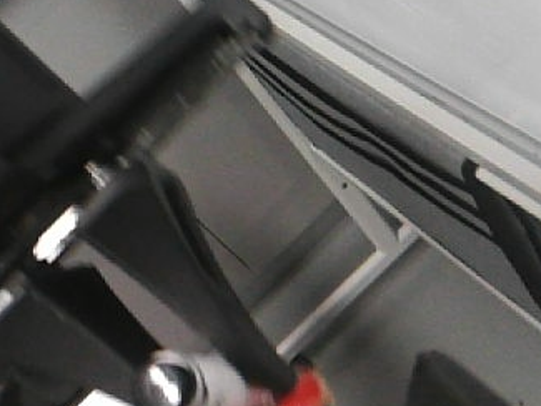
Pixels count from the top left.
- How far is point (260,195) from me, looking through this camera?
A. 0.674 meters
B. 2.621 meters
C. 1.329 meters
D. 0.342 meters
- C
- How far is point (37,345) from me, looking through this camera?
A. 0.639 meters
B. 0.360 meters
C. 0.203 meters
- C
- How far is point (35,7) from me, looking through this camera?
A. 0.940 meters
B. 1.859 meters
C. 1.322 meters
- A
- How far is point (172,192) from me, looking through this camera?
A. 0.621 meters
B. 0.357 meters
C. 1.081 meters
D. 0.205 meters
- D
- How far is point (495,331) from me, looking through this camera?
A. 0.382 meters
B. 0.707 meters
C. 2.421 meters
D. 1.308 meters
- D
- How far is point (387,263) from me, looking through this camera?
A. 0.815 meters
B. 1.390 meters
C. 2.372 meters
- B
